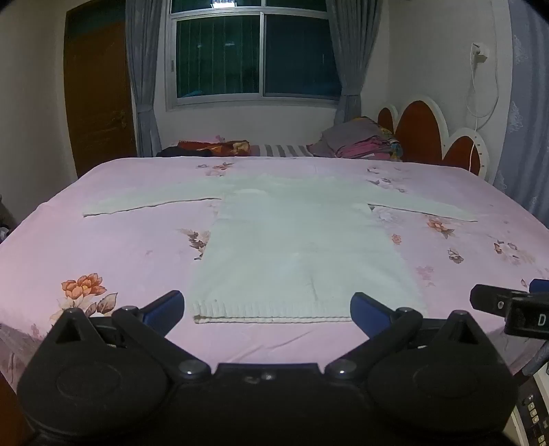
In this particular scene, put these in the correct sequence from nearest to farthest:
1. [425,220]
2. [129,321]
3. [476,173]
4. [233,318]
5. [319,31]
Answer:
[129,321] → [233,318] → [425,220] → [476,173] → [319,31]

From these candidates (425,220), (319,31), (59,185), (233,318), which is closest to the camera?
(233,318)

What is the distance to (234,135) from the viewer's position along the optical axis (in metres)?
2.268

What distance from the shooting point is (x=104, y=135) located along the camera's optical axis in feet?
6.782

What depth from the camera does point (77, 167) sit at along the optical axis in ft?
7.190

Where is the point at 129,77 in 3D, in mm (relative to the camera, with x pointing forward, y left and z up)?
(1799, 1296, 1455)

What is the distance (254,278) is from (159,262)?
0.559 feet

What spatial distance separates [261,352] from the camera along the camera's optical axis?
28.0 cm

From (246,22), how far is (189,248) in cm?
235.3

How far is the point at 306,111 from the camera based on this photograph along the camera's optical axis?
2.199 m

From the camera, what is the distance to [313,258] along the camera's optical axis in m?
0.439

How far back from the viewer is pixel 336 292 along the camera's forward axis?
1.203ft

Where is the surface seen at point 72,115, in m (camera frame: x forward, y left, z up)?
(1.890, 2.081, 1.254)

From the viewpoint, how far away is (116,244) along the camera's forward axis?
1.466 feet

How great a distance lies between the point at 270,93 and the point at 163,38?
3.909ft

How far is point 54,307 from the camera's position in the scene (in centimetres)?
28.6

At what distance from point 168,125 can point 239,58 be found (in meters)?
0.925

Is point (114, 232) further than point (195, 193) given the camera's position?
No

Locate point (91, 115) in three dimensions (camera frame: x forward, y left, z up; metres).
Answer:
(1.937, 1.805, 1.202)

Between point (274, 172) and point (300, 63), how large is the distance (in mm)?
1838

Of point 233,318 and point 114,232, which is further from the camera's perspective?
point 114,232

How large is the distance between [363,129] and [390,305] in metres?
1.839

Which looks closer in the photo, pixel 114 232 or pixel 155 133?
pixel 114 232
